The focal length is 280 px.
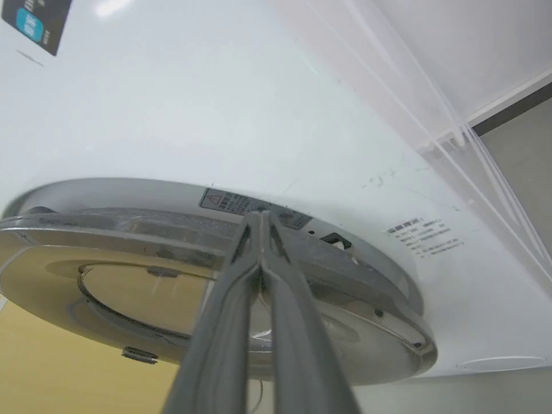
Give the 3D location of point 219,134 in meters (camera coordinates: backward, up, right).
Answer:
(-0.143, 0.037, -0.029)

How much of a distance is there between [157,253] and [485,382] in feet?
1.98

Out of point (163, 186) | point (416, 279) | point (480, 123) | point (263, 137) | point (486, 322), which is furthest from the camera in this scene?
point (480, 123)

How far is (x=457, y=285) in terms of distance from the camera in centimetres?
23.7

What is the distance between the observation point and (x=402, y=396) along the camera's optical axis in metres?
0.57

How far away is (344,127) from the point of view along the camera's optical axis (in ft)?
0.43

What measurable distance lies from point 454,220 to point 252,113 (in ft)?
0.44

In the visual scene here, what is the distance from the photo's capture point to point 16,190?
0.21 meters

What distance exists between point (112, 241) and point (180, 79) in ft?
0.31

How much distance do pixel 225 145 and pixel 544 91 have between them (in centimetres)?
80.2

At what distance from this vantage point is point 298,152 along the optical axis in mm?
143

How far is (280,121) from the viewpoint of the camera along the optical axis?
0.434ft

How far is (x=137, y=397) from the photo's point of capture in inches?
36.97

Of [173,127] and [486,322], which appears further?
[486,322]

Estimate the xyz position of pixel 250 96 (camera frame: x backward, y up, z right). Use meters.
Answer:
(-0.125, 0.050, -0.011)

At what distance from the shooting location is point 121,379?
927 millimetres

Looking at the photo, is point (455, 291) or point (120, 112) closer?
point (120, 112)

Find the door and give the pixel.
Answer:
[60, 270]
